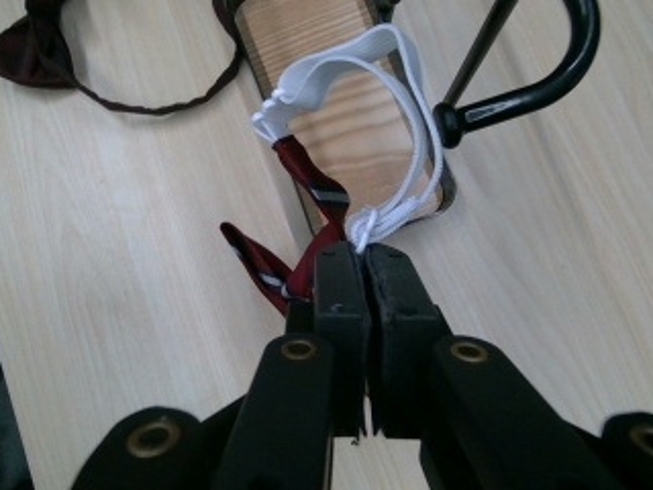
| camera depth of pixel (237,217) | 31.0 cm |
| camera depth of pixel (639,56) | 33.7 cm |
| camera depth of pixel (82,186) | 30.9 cm |
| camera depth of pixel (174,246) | 30.6 cm |
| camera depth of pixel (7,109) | 31.4 cm |
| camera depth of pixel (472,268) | 31.4 cm |
